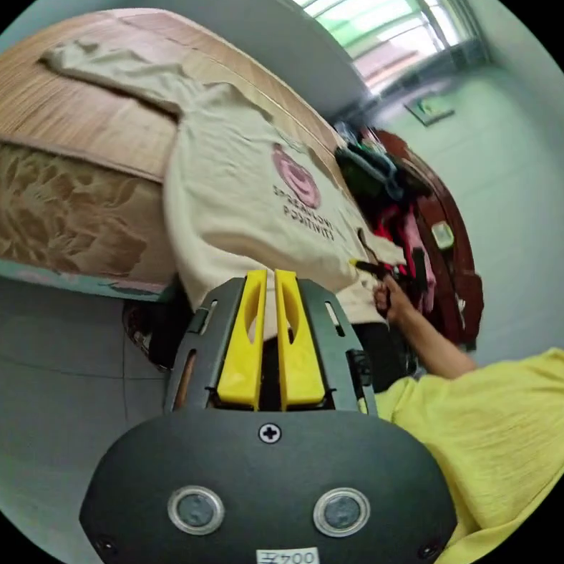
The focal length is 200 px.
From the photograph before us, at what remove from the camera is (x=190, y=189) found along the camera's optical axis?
0.832 feet

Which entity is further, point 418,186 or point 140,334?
point 418,186

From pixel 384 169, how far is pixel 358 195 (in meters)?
0.228

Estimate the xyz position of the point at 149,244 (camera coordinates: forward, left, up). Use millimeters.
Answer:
(246, 186, 53)

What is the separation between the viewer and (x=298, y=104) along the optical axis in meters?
1.067

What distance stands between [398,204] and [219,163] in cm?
122.0

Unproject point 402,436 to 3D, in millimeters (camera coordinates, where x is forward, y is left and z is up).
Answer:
(46, -38, -48)

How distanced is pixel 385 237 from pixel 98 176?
3.972 feet

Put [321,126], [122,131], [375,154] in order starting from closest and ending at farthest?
[122,131]
[375,154]
[321,126]

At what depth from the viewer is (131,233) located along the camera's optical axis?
22.1cm

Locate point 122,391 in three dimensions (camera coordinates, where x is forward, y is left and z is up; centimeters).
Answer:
(48.1, 52.1, -36.8)

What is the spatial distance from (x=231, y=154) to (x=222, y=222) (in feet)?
0.596

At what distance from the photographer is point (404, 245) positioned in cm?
102.8

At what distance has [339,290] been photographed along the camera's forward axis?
0.561m

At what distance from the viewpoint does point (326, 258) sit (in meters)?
0.494

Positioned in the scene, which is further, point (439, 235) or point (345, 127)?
point (345, 127)

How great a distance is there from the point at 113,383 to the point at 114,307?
0.262m

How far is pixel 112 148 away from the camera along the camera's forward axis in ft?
0.570

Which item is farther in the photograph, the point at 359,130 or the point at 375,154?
the point at 359,130

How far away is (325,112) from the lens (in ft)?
6.239

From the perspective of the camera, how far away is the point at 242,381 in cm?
6.5

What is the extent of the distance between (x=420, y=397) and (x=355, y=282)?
0.413 meters

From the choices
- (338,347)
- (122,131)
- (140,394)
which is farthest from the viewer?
(140,394)
